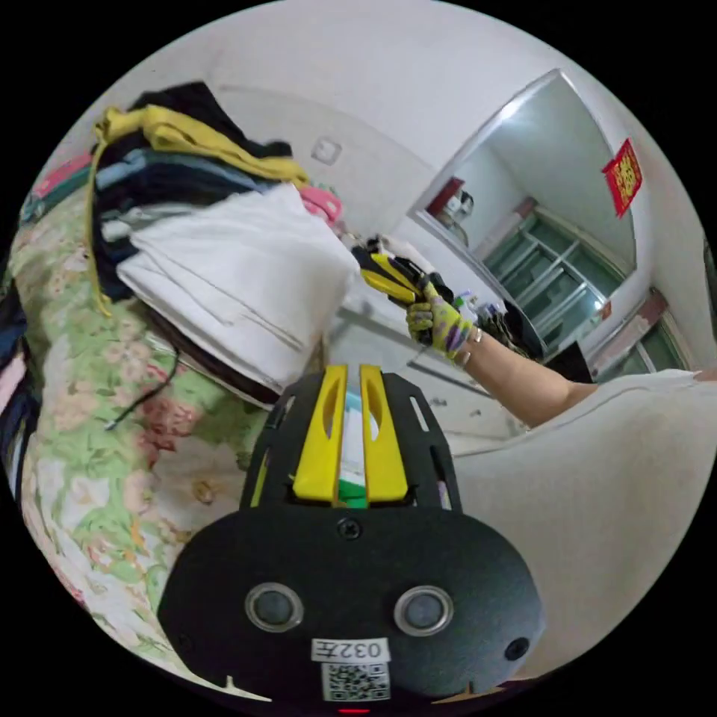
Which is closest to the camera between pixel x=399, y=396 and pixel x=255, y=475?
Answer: pixel x=255, y=475
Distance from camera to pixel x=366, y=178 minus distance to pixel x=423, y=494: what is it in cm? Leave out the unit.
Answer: 70.7
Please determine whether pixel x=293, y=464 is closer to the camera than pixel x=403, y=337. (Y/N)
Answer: Y.
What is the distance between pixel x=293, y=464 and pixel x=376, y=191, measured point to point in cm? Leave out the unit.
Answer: 117.9
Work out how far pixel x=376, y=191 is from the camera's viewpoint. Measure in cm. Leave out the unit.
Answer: 82.5
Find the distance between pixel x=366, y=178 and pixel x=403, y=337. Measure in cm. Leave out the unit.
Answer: 80.4
